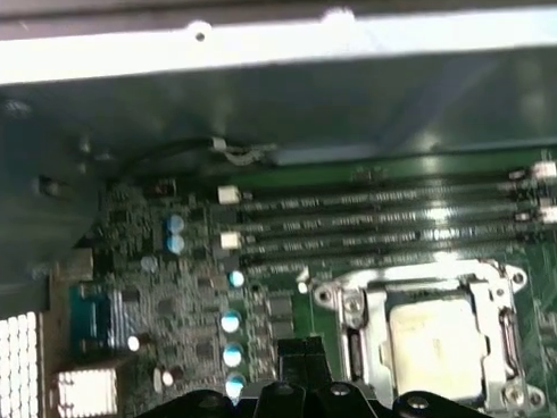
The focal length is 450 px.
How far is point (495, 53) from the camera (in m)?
0.077
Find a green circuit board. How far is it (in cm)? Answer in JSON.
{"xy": [159, 245], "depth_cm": 21.5}
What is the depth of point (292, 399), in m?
0.106
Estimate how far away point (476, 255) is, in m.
0.216
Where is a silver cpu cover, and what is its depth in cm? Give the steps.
Pixel: (425, 326)
Endpoints: (341, 353), (517, 334)
Size in the image = √((517 - 341)² + (353 - 334)²) = 177 px
Physical size ≈ 8.2 cm
Distance = focal length × physical size / size in the image = 450 × 8.2 / 177 = 20.8 cm
